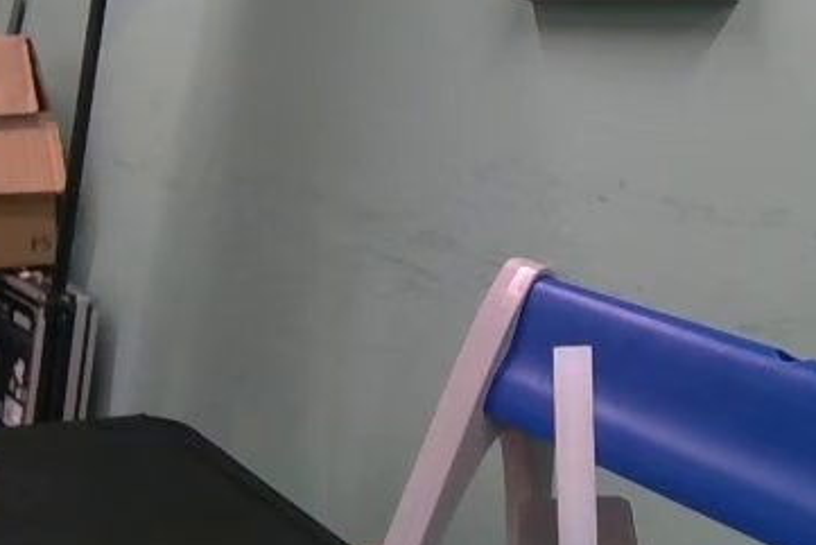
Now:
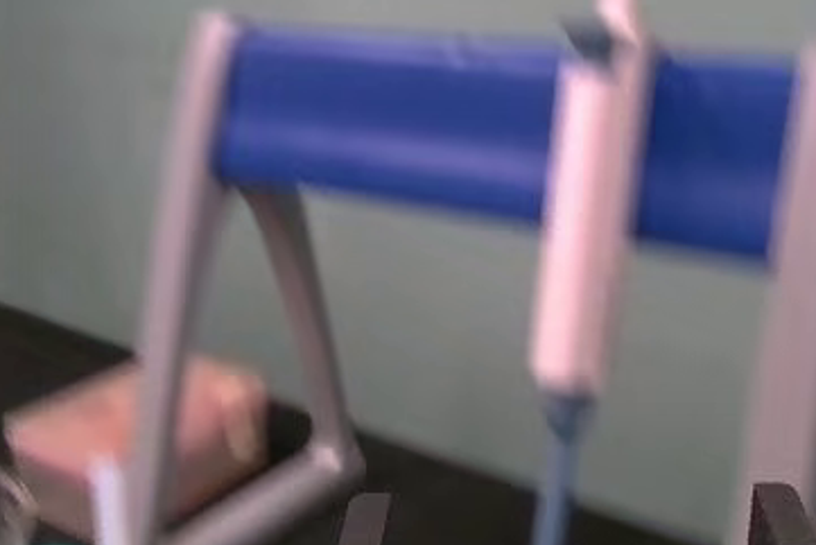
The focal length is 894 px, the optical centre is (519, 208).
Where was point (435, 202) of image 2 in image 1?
[720, 513]
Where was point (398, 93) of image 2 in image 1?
[699, 389]
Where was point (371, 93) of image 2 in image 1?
[669, 381]
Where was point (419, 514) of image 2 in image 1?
out of view
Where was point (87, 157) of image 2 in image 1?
[309, 311]
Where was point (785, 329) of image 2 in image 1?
out of view
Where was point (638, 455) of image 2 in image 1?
out of view
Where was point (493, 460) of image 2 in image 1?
out of view
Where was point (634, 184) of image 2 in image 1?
out of view
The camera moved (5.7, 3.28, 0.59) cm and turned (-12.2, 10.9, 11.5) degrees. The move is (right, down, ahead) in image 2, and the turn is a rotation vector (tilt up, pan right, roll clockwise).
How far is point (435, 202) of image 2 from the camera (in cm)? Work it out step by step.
Same point in image 1: (720, 513)
Lens distortion: small
Without the rotation = (720, 513) rotated by (12.2, -10.9, -11.5) degrees = (576, 281)
Shift in x = 576 - 435 = 141 px
Pixels from centre = 576 - 519 = 57 px
Depth = (focal length · move right - pixels from centre · move ahead) / shift = (894 · 5.7 - 57 · 0.59) / 141 = (5095.8 - 33.63) / 141 = 5062.17 / 141 = 35.9 cm
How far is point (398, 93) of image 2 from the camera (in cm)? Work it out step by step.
Same point in image 1: (699, 389)
Lens distortion: small
Without the rotation = (699, 389) rotated by (12.2, -10.9, -11.5) degrees = (538, 174)
Shift in x = 538 - 398 = 140 px
Pixels from centre = 538 - 519 = 19 px
Depth = (focal length · move right - pixels from centre · move ahead) / shift = (894 · 5.7 - 19 · 0.59) / 140 = (5095.8 - 11.21) / 140 = 5084.59 / 140 = 36.3 cm
